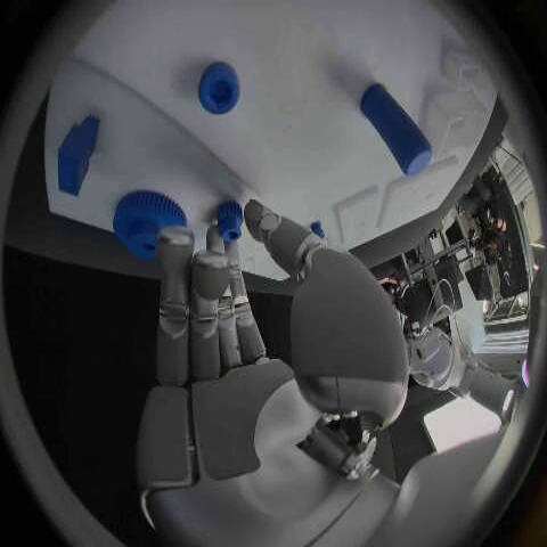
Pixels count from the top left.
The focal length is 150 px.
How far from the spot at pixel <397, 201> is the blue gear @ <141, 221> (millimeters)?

267 mm

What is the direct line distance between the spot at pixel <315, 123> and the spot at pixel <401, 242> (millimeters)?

474 mm

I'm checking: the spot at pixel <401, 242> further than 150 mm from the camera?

Yep

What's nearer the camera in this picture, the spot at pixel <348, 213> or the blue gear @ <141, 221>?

The blue gear @ <141, 221>

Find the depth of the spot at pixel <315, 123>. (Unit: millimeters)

66 mm

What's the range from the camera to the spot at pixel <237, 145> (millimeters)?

71 mm

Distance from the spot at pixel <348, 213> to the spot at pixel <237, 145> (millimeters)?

134 mm

